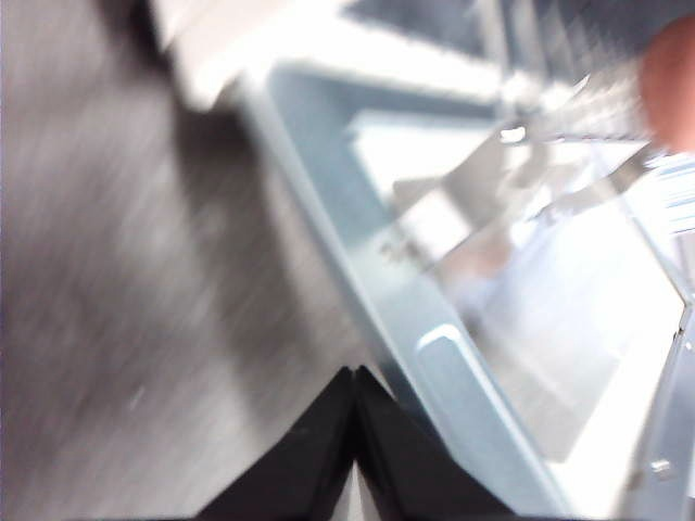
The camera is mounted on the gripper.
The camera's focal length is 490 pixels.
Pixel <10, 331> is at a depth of 4.4 inches.
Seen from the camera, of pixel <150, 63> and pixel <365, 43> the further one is pixel <365, 43>.
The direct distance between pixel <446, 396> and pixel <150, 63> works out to 5.2 inches.
